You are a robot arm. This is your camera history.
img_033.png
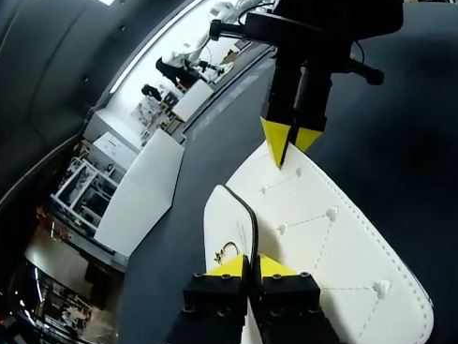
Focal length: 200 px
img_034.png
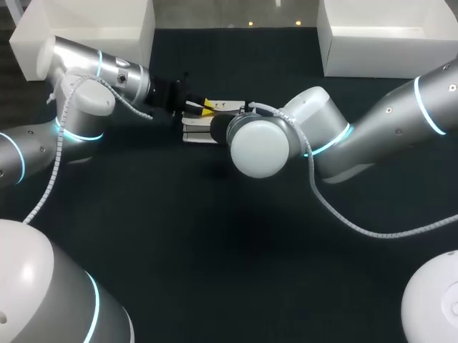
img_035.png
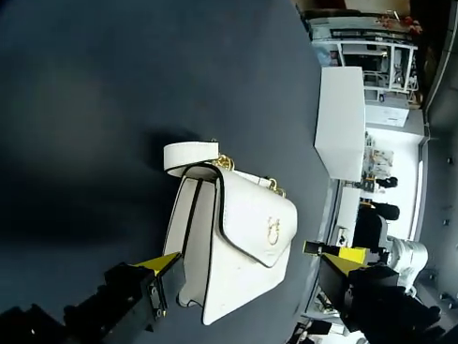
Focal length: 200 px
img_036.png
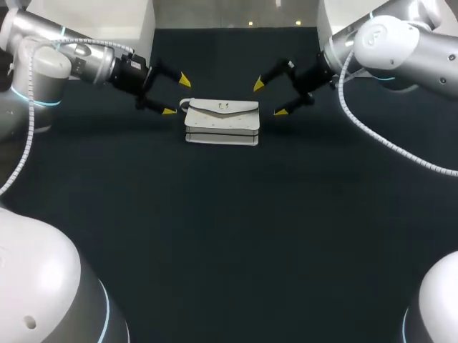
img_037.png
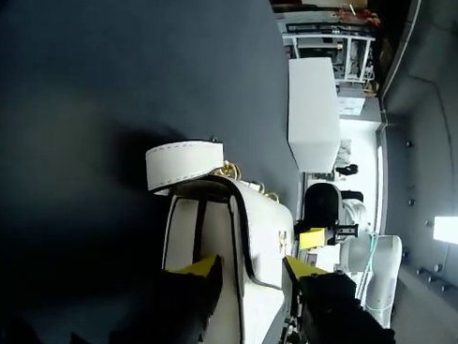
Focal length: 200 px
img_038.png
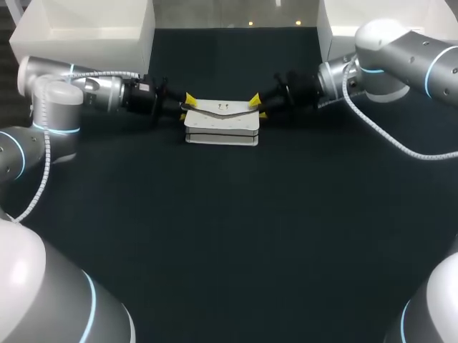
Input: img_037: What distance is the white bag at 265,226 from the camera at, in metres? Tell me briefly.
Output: The depth is 0.13 m.
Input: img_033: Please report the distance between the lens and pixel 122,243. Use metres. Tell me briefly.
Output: The camera is 0.56 m from pixel 122,243.
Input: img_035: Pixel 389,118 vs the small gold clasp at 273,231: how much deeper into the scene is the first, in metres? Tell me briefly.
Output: Pixel 389,118 sits 3.07 m further back.
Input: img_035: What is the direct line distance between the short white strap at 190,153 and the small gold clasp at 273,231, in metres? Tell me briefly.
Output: That's roughly 0.13 m.
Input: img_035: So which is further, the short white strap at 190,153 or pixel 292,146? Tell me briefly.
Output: pixel 292,146
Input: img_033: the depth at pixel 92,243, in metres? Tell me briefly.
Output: Close to 2.31 m.
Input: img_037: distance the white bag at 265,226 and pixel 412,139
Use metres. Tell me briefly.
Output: Roughly 4.78 m.
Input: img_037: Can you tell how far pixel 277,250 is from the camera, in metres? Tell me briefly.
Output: Pixel 277,250 sits about 0.15 m away.
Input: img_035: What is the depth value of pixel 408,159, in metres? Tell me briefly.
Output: Its depth is about 3.73 m.
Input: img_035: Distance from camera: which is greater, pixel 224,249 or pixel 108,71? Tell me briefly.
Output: Farther: pixel 224,249
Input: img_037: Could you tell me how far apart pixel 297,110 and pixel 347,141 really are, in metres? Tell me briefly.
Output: roughly 5.34 m
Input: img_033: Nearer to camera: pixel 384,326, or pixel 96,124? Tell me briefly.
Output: Pixel 384,326 is nearer the lens.
